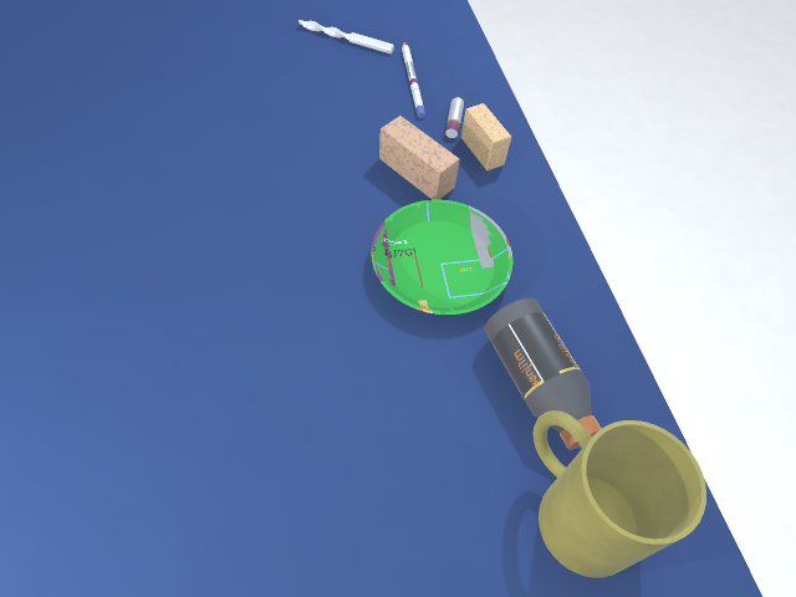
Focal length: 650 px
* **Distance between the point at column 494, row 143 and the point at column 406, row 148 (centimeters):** 9
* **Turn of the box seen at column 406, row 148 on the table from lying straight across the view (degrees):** 45
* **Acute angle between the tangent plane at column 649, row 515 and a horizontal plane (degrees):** 90
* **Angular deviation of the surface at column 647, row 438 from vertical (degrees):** 0
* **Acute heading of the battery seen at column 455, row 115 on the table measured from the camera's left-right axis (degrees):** 80
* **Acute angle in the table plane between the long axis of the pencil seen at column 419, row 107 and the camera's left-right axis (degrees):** 82
